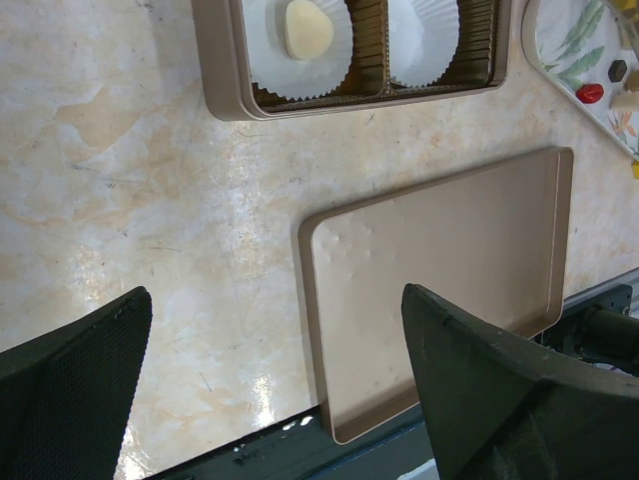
> If this photo were printed on thin paper and viewed from the front, which side would the leaf-print tray at (570, 30) be on, right or left?
[A] left
[B] right
[B] right
> A vertical line starts at the photo's centre and slides sideways. To cross the leaf-print tray at (570, 30) before reaching a side edge, which way should it slide, left or right?
[A] left
[B] right
[B] right
